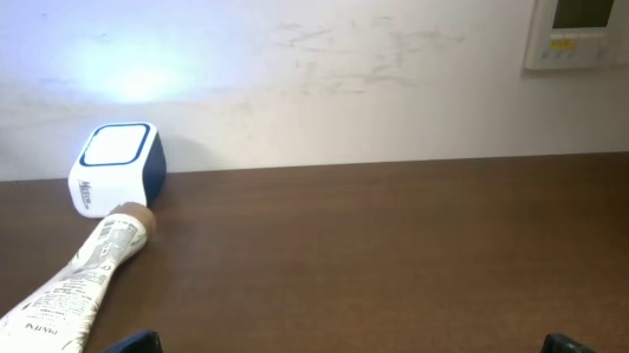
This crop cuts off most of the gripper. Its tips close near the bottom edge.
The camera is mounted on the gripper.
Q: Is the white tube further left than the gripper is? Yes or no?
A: yes
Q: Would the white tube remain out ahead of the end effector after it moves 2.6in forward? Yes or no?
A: yes
